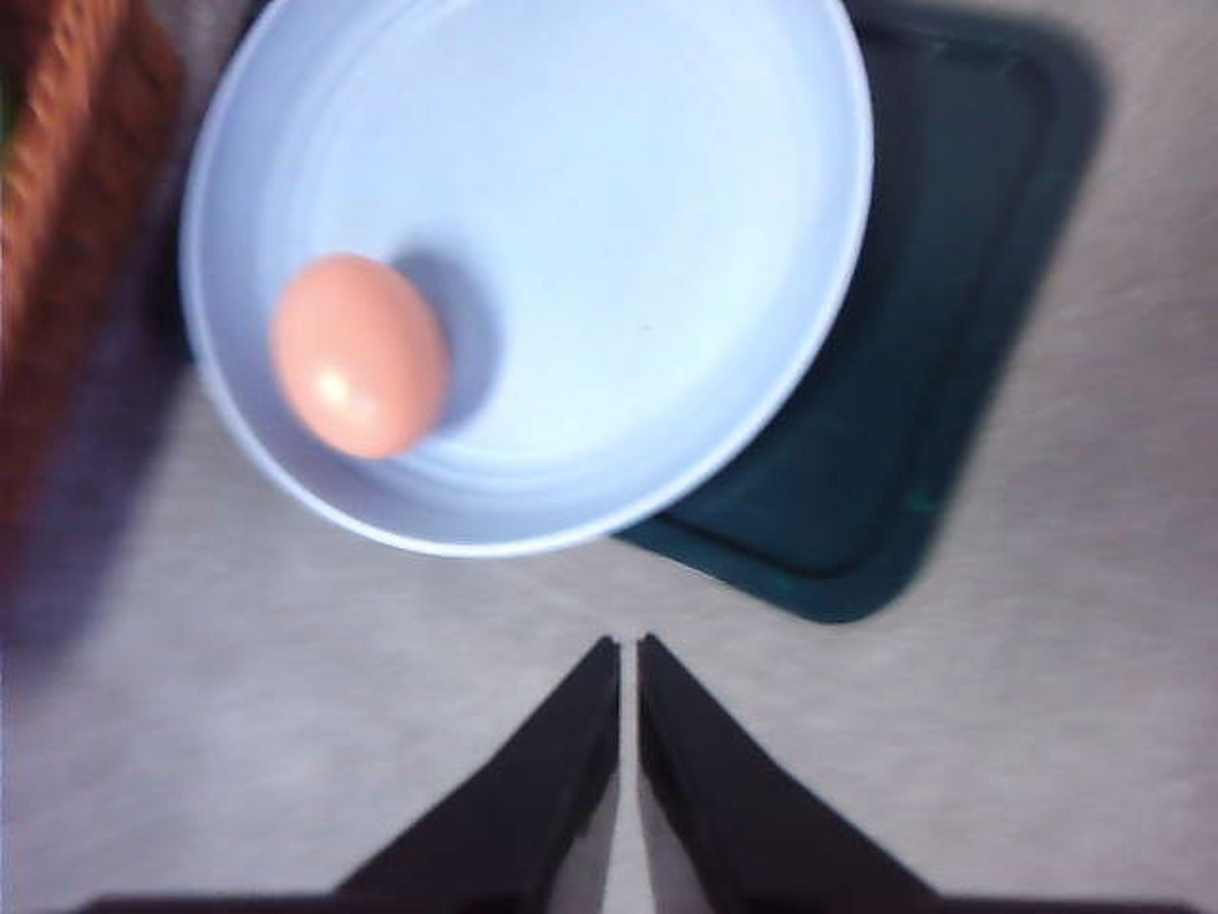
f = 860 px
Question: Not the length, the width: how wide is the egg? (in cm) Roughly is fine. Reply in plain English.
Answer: Just about 5 centimetres.

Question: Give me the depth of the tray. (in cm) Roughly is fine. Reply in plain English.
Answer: 22 centimetres or so.

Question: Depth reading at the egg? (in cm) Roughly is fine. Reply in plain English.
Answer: Approximately 23 centimetres.

